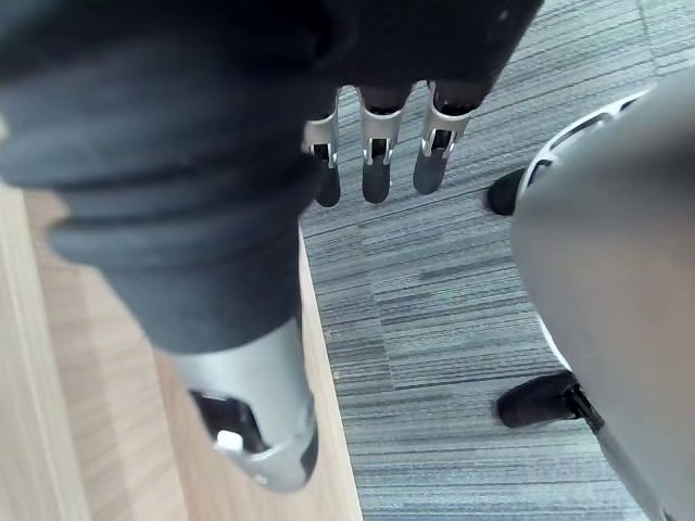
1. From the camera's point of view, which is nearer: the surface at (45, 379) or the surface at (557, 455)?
The surface at (45, 379) is the nearer one.
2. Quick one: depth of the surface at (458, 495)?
Around 57.7 centimeters.
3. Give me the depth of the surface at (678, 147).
It's 14.1 centimeters away.
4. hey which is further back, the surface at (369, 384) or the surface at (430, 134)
Probably the surface at (369, 384).
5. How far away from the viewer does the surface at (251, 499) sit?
The surface at (251, 499) sits about 61.7 centimeters away.
